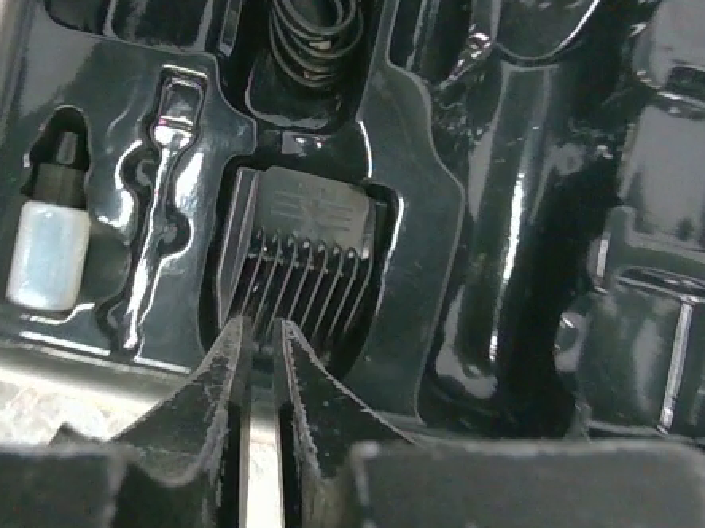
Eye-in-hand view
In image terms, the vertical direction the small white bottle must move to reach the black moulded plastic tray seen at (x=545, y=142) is up.
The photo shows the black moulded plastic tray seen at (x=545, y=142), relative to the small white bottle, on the right.
